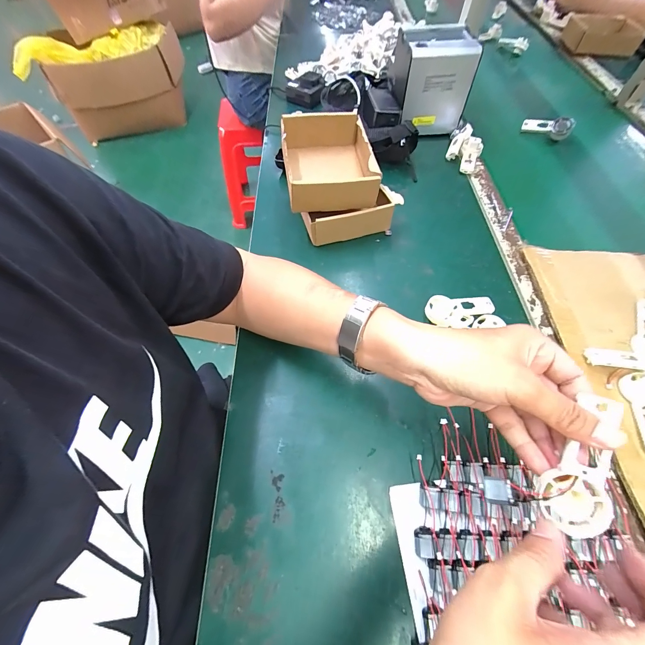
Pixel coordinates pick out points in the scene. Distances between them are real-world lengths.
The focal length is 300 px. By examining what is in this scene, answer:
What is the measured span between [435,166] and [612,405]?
0.535m

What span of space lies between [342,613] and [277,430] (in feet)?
0.567

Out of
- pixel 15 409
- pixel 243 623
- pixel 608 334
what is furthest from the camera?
pixel 608 334

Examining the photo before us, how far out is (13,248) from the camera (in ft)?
0.565

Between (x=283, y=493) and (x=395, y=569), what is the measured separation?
127mm

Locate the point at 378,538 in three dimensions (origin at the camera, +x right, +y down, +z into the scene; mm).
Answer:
(55, 213, 300)

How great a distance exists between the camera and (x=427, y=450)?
1.102ft

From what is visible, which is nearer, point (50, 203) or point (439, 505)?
point (50, 203)

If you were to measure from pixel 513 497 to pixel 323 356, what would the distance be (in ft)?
0.814

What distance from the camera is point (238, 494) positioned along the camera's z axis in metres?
0.323

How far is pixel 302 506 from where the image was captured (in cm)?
31.6

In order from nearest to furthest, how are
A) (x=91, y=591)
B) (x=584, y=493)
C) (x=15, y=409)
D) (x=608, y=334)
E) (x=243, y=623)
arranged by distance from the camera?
(x=15, y=409) → (x=91, y=591) → (x=584, y=493) → (x=243, y=623) → (x=608, y=334)

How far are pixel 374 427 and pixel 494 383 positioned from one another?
0.178 m

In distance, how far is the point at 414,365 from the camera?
23.0 cm

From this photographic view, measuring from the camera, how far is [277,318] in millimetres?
318

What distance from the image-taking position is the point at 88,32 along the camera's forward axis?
158.1 centimetres

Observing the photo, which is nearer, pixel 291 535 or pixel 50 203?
pixel 50 203

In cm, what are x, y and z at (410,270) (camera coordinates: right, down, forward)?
(13.6, -8.0, 46.9)

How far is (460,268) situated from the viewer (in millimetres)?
468

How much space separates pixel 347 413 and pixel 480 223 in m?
0.399

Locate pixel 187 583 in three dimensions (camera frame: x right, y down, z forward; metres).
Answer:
(-0.130, 0.251, 0.293)

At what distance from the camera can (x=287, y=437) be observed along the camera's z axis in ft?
1.148

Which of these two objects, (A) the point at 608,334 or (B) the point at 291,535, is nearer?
(B) the point at 291,535
